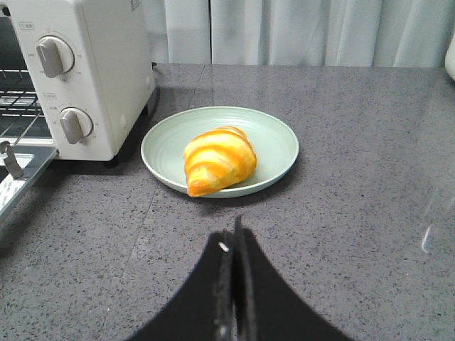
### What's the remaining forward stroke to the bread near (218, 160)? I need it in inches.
9.3 inches

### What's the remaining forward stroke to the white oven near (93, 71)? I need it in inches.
10.2 inches

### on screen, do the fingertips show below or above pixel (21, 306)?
above

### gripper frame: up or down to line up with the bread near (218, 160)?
down

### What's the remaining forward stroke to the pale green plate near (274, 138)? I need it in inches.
14.1 inches

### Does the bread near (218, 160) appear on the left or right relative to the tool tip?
left

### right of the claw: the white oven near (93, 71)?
nope

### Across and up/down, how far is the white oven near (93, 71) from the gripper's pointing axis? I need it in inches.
left by 5.3 inches / up by 1.3 inches

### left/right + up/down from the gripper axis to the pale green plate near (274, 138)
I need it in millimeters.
right by 60 millimeters / down by 66 millimeters

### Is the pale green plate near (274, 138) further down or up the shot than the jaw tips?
up

